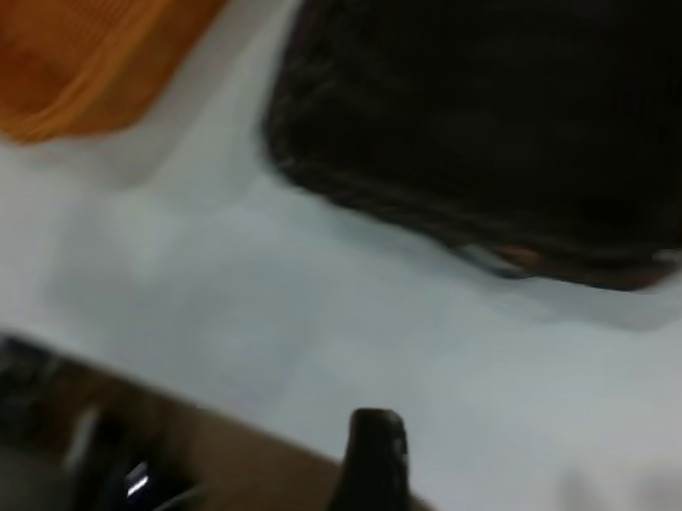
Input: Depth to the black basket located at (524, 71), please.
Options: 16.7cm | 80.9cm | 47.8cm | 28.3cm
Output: 47.8cm
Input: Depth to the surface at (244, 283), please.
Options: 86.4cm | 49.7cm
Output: 49.7cm
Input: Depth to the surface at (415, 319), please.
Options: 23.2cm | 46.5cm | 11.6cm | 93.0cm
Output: 46.5cm
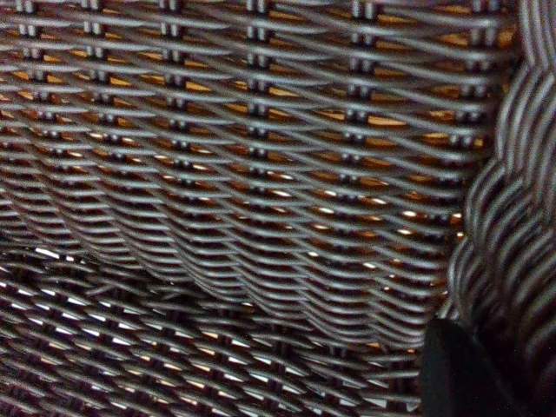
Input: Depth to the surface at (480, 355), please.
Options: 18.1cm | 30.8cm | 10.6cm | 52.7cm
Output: 10.6cm
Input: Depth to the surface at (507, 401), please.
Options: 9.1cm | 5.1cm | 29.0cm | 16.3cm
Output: 9.1cm
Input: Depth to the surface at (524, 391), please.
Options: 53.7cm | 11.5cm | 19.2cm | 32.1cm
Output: 11.5cm
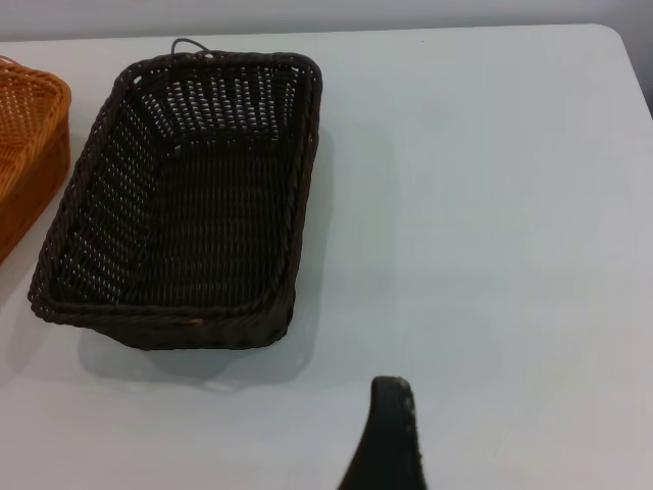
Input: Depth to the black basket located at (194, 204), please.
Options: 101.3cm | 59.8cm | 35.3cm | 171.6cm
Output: 59.8cm
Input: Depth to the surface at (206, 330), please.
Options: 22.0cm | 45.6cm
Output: 45.6cm
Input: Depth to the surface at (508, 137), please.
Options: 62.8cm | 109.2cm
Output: 62.8cm
